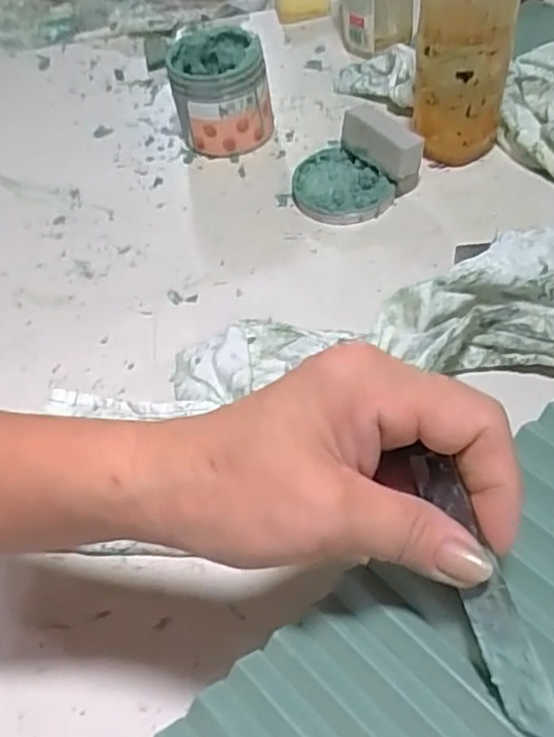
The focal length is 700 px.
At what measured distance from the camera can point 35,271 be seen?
0.563 meters

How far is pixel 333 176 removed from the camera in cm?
58.1

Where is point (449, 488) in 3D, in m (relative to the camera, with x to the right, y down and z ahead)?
(0.056, 0.039, 0.219)

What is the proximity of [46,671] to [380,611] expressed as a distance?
0.212 metres

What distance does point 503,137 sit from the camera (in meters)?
0.583

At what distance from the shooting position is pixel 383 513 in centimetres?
20.7

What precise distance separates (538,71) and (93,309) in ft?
1.338

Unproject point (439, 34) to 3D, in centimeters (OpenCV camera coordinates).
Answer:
(11.9, -24.3, 50.8)

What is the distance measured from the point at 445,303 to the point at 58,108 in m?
0.499

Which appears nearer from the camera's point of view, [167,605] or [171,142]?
[167,605]

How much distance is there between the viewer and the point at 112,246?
574 mm

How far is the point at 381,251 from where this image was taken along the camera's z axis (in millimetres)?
531

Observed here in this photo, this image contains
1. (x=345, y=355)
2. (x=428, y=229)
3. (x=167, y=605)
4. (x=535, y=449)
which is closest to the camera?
(x=345, y=355)

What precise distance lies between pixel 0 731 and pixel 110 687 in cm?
5.5

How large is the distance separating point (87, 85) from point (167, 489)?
2.057ft

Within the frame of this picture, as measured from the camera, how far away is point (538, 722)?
0.198 metres

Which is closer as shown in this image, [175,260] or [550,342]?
[550,342]

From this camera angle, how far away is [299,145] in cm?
63.0

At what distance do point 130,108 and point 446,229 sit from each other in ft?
1.140

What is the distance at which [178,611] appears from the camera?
0.370 meters

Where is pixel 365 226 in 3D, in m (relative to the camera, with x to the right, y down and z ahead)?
(0.071, -0.112, 0.551)

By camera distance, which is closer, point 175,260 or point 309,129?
point 175,260

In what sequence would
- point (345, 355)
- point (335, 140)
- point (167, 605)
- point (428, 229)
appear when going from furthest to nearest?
point (335, 140), point (428, 229), point (167, 605), point (345, 355)
